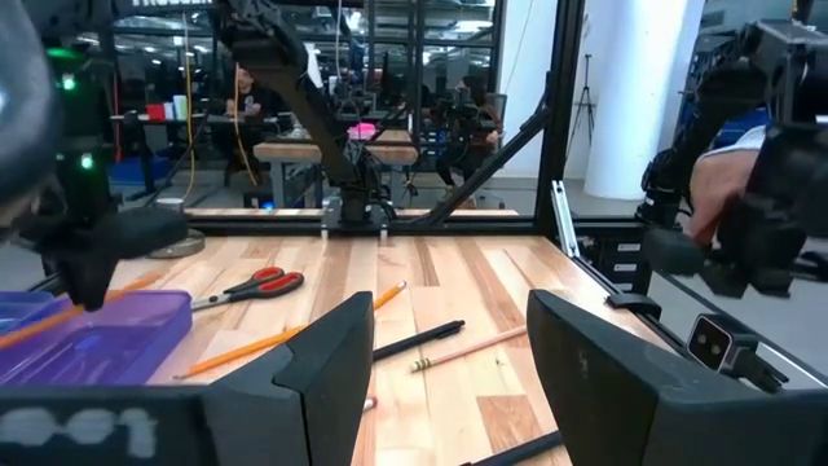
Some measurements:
Q: Is the black pen located at (449, 329) inside 60cm of the manipulator's finger tips?
[A] Yes
[B] No
A: [A]
Q: fingertips to the pencil located at (427, 363) under 80cm?
[A] No
[B] Yes
A: [B]
